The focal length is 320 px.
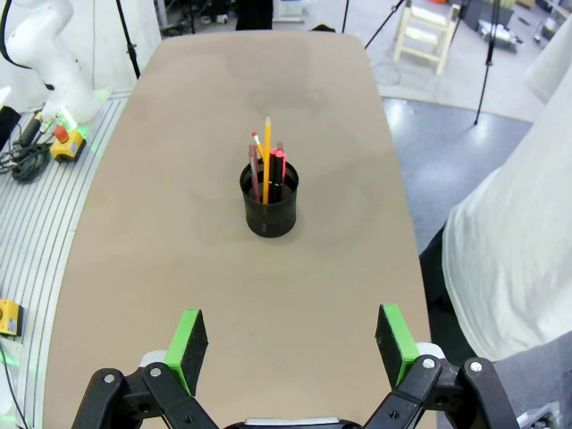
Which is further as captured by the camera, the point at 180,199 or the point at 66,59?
the point at 66,59

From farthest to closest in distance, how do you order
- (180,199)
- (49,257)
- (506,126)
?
(506,126)
(49,257)
(180,199)

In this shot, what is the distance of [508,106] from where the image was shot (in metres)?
2.25

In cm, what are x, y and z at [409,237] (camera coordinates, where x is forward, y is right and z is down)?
(51.7, 20.5, 2.2)

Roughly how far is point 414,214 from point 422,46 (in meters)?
1.93

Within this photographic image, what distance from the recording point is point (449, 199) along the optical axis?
1.73 meters

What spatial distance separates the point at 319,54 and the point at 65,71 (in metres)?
0.70

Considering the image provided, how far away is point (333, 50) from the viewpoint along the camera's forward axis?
79.3 cm

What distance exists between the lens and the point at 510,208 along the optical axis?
41.9cm

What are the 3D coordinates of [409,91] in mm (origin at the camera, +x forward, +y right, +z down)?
(2203, 928, -1002)

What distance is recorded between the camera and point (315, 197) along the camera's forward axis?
0.55 metres

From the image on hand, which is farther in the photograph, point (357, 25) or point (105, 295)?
point (357, 25)

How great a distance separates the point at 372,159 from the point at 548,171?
1.083ft

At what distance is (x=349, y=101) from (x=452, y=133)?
1.71 meters

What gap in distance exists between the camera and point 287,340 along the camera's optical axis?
0.43 m

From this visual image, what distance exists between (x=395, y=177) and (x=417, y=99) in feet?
6.41

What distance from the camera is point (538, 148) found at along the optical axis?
0.36 metres

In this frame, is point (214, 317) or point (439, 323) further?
point (439, 323)

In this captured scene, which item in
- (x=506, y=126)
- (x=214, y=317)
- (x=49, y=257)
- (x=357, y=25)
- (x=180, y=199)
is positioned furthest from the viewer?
(x=357, y=25)

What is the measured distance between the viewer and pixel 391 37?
2.60 m

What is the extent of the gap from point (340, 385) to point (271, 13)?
6.826 ft

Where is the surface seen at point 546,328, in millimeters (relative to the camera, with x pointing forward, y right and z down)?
(385, 420, 169)

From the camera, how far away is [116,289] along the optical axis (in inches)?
18.20
